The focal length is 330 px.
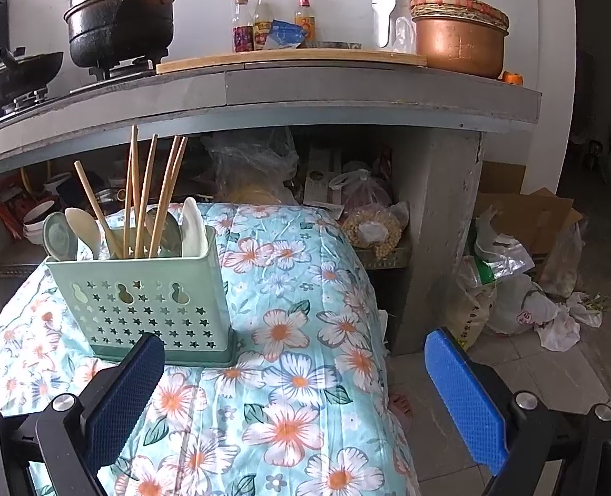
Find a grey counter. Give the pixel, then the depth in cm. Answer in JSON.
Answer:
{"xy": [348, 91], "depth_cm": 48.3}

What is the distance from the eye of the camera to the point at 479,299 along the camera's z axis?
81.2cm

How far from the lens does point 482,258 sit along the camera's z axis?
31.20 inches

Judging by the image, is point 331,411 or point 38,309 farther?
point 38,309

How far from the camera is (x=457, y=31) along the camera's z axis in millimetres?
452

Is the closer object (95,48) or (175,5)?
(95,48)

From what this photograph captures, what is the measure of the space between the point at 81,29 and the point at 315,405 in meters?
0.833

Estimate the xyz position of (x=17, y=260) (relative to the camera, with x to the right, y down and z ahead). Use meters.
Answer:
(-0.911, 0.043, 0.726)

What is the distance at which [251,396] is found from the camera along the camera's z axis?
0.299 metres

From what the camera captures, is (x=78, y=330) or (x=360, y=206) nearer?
(x=78, y=330)

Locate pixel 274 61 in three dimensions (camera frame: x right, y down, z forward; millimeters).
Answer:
(-46, -293, 450)

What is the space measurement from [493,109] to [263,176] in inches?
20.64

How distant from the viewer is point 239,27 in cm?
81.8

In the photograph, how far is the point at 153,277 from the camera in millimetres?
269

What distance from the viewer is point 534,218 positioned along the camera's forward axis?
2.973 feet

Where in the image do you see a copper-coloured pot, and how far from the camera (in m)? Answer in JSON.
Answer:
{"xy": [460, 37], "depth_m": 0.457}

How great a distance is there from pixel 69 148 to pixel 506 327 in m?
1.311

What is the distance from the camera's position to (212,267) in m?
0.281

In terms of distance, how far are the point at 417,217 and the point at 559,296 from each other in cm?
97.7
